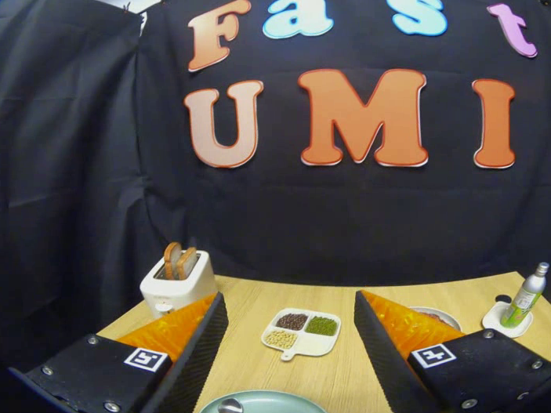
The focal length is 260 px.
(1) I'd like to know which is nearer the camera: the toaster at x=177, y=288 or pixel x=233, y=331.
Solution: toaster at x=177, y=288
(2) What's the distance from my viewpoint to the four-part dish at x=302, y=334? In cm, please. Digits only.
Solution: 51.6
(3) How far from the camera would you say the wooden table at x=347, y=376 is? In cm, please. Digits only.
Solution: 37.4
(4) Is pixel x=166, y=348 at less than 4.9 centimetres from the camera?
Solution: No.
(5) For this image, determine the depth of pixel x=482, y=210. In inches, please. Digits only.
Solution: 23.1
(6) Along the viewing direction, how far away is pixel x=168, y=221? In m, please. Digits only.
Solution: 0.995
